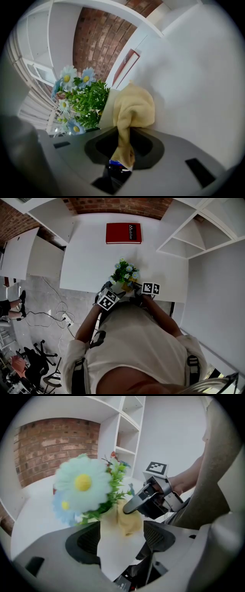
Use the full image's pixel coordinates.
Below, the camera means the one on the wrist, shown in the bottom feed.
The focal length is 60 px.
the surface at column 94, row 448 distance to camera (metres)	0.46
depth to the surface at column 161, row 509 (metres)	0.16
the surface at column 119, row 446 observed depth (metres)	0.57
